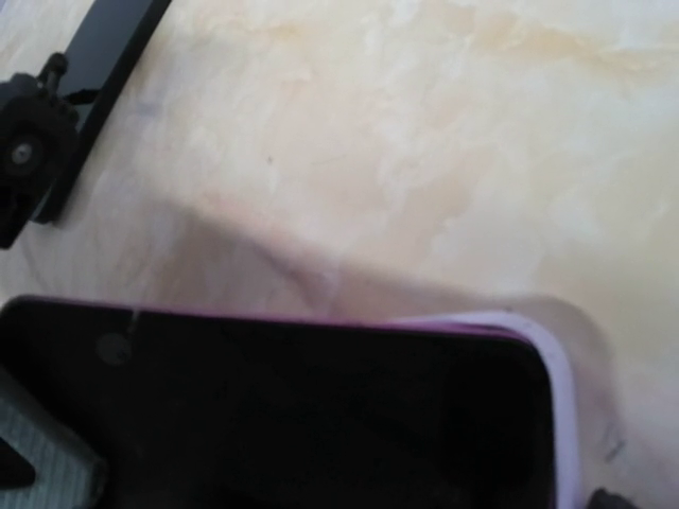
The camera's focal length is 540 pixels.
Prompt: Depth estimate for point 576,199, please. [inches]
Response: About 4.4 in from the camera.

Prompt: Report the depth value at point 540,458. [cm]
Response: 9.7 cm from the camera.

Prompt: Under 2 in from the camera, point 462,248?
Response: No

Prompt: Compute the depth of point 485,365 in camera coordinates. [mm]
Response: The depth is 105 mm.

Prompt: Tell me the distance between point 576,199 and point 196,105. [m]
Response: Roughly 0.146 m.

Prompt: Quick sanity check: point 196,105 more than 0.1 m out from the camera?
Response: Yes

